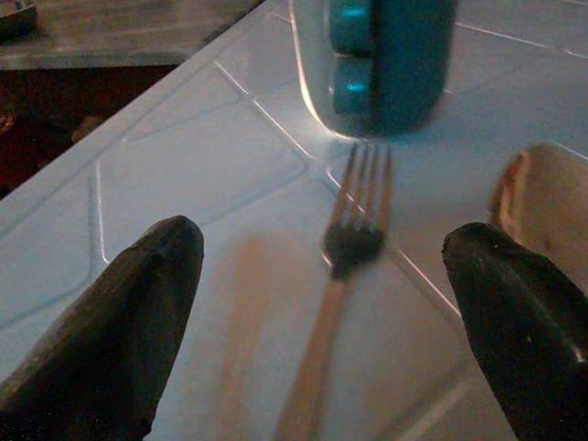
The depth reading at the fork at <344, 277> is 12.8 cm.
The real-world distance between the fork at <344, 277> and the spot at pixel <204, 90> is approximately 20.8 cm.
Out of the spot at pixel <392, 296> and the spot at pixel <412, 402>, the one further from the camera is the spot at pixel <392, 296>.
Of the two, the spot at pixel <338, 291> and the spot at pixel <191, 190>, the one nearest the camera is the spot at pixel <338, 291>.
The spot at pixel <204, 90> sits 27.9 cm from the camera.
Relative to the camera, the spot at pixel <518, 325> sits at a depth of 7.0 cm.
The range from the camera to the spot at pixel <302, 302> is 12.3 cm.
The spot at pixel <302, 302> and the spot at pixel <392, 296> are 2.9 cm apart.
